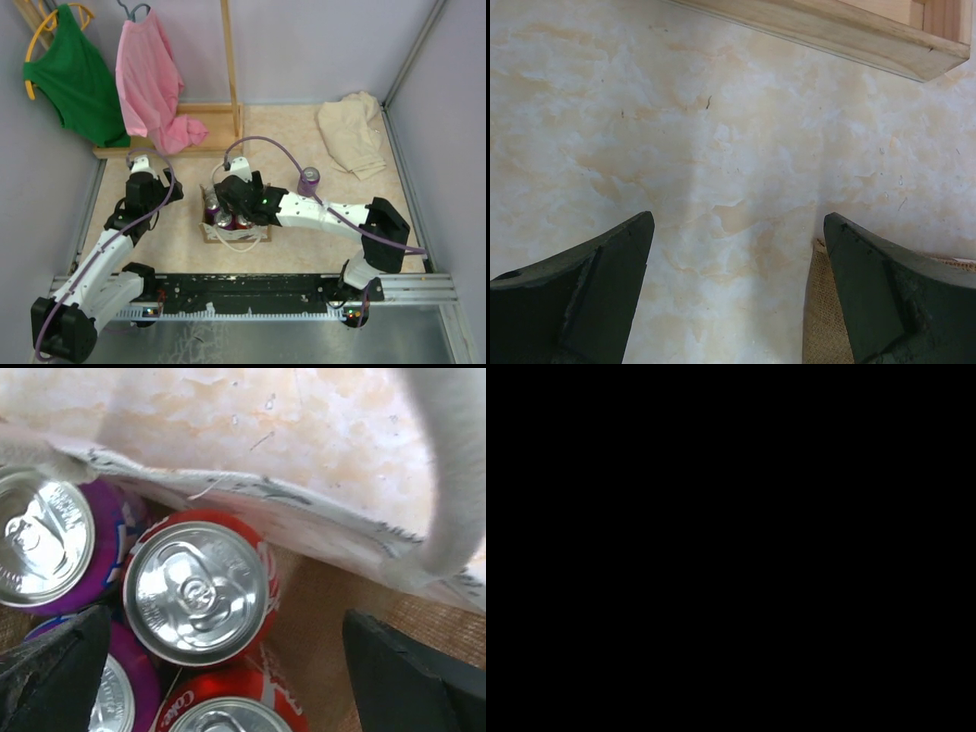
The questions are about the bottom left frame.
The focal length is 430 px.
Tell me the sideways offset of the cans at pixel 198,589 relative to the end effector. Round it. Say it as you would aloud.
one centimetre to the left

